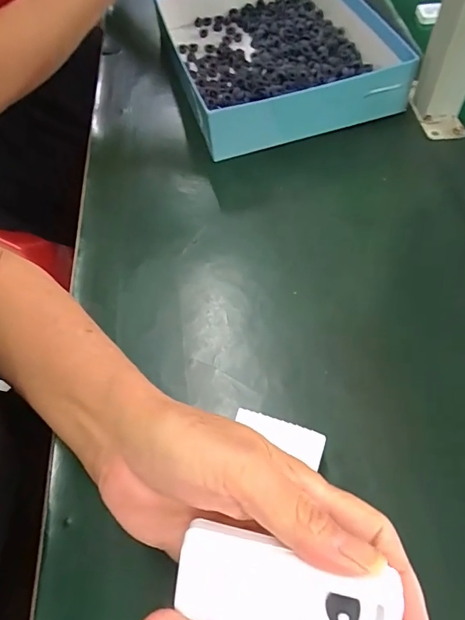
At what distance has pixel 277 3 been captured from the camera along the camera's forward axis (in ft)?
1.895

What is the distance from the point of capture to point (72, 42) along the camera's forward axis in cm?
42.5

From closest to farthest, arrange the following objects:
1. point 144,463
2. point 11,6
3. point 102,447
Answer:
point 144,463 < point 102,447 < point 11,6

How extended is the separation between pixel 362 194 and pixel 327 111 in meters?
0.093

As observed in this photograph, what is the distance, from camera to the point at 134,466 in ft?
0.656

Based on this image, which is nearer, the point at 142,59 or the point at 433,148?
the point at 433,148

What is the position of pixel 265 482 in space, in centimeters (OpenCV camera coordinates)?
(1.3, 6.8, 18.1)

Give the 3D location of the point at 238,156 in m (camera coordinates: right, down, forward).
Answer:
(0.007, -0.161, 0.450)

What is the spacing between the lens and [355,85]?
41.5 cm

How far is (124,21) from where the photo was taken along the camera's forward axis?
61.2cm

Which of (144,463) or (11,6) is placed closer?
(144,463)

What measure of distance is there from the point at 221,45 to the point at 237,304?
0.349 m

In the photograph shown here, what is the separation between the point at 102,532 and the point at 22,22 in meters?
0.461

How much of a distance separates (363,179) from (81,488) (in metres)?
0.364

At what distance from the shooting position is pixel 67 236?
0.605 metres

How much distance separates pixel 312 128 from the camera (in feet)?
1.470

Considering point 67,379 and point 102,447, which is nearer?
point 102,447

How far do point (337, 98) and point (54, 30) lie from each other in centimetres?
28.9

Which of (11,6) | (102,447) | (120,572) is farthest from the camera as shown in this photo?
(11,6)

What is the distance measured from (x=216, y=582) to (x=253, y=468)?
48mm

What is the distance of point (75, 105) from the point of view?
0.579 m

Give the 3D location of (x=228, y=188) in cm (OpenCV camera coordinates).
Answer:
(-0.4, -12.3, 43.3)

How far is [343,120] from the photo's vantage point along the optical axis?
0.449m
